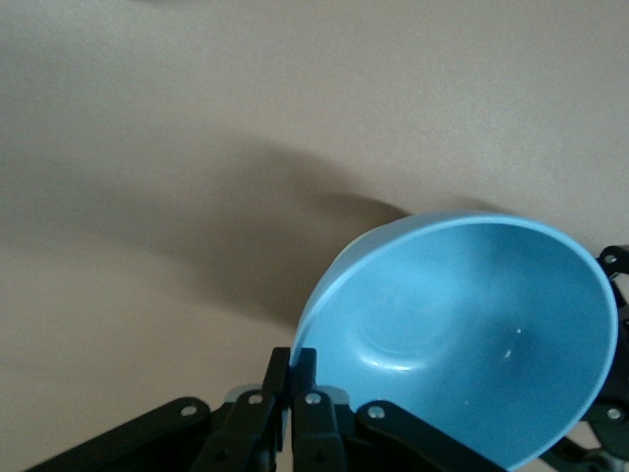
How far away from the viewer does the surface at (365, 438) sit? Around 0.11 metres.
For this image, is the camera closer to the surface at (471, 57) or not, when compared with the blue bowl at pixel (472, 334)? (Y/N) N.
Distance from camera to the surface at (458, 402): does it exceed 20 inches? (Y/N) N.
